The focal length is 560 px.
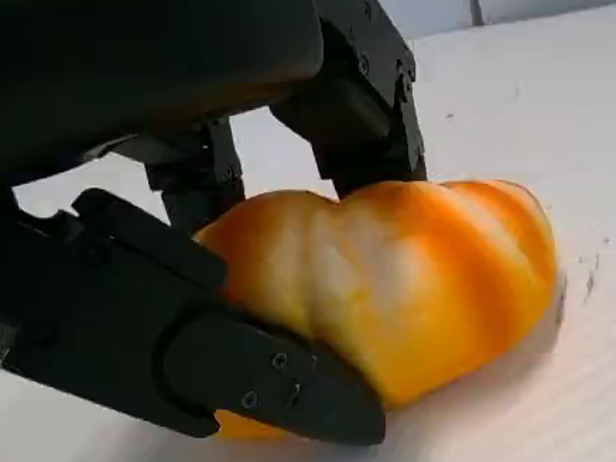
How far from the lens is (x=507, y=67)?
30.6 centimetres

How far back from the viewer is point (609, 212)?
6.33 inches

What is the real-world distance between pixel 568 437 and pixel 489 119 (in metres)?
0.17

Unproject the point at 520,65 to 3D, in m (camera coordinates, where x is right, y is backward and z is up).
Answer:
(0.118, -0.301, 0.092)

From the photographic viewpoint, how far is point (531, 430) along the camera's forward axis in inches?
4.28

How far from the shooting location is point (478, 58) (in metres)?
0.34

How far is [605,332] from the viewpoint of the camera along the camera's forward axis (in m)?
0.12

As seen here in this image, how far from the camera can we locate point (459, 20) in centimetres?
42.8

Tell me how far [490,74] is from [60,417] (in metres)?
0.27

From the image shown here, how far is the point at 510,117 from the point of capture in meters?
0.24

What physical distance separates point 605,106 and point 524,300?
0.452 ft

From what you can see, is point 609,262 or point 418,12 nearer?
point 609,262

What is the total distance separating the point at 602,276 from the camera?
0.457 feet

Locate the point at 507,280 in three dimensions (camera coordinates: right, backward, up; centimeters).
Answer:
(4.5, -12.4, -1.1)

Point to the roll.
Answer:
(410,280)
